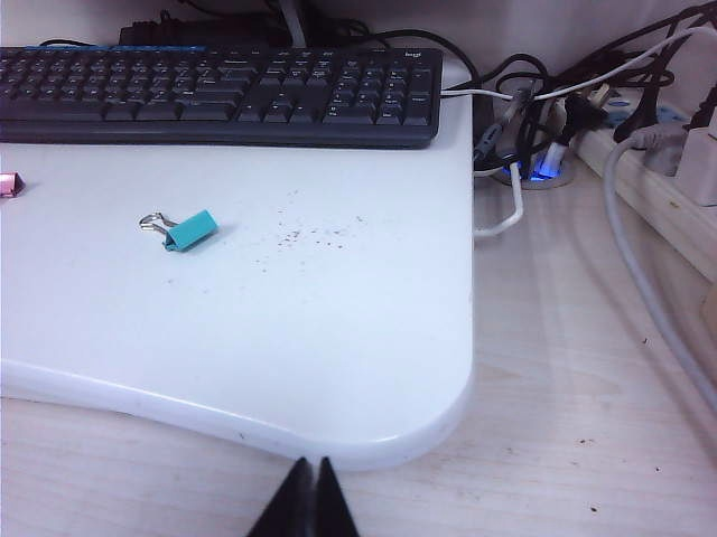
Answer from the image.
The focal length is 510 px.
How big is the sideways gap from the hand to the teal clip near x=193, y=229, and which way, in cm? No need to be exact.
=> Lining my fingers up with the teal clip near x=193, y=229 takes a sideways move of 9 cm left.
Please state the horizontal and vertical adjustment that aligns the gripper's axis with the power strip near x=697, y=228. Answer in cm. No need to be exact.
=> The alignment correction needed for the power strip near x=697, y=228 in the tool frame is 22 cm right and 7 cm down.
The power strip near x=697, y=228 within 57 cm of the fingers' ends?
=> yes
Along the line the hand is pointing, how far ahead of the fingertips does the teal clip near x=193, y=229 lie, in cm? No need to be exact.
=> For the fingertips to be even with the teal clip near x=193, y=229, the arm must advance 18 cm.
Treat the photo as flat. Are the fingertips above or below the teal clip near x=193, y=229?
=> The fingertips appear below the teal clip near x=193, y=229 in the photo.
